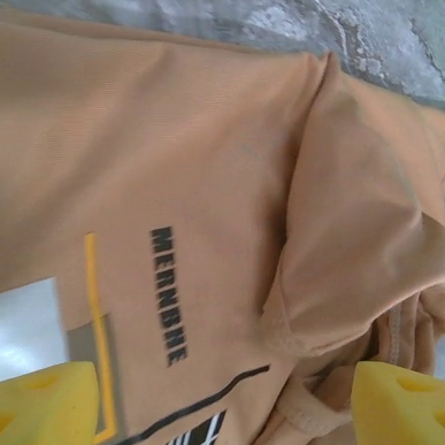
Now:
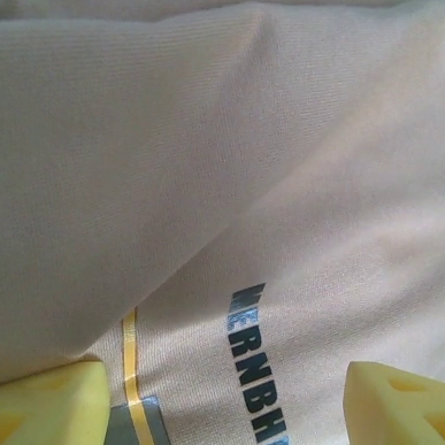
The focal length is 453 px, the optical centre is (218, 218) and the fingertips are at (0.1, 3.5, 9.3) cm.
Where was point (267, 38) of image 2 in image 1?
[169, 60]
